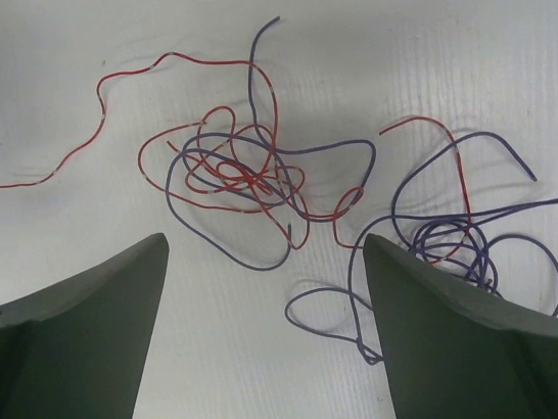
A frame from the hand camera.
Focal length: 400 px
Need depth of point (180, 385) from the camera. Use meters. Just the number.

0.286

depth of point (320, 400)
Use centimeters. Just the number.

26.7

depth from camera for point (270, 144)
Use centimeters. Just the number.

22.8

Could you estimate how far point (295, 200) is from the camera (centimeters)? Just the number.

23.4

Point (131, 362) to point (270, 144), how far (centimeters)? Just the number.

14.7

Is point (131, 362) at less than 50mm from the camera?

no

